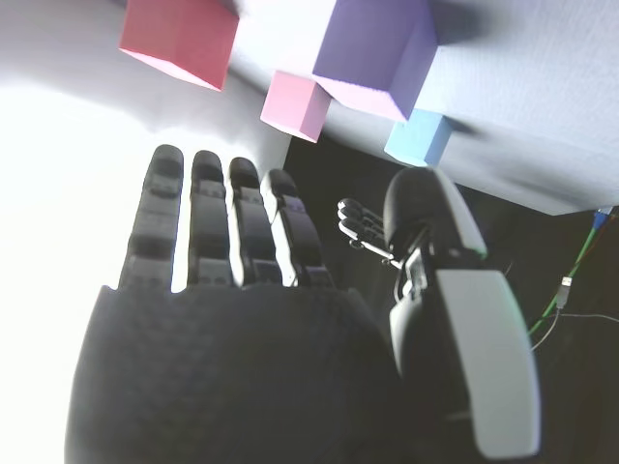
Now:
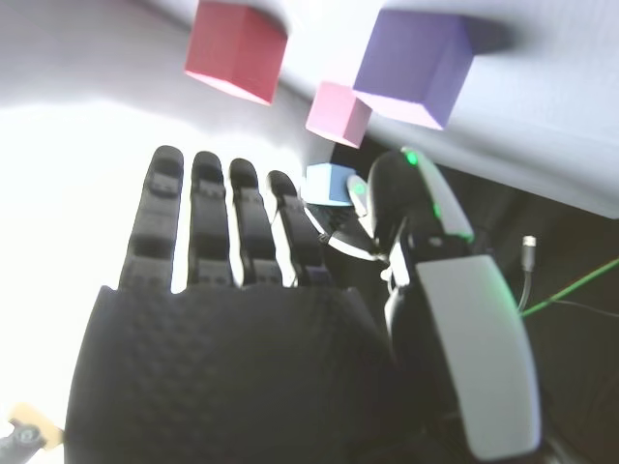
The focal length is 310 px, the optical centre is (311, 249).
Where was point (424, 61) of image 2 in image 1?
[389, 47]
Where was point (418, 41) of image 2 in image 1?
[382, 25]
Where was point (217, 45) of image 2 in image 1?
[157, 22]
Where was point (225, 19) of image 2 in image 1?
out of view
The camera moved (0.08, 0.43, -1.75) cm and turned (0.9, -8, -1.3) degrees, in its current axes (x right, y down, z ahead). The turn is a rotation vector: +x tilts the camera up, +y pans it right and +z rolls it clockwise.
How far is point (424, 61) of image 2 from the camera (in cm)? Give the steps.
In image 1: (389, 47)
Lens distortion: too large to triangulate
Depth ≈ 16.1 cm
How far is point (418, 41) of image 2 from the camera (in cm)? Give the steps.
In image 1: (382, 25)
Lens distortion: too large to triangulate
Depth ≈ 16.3 cm
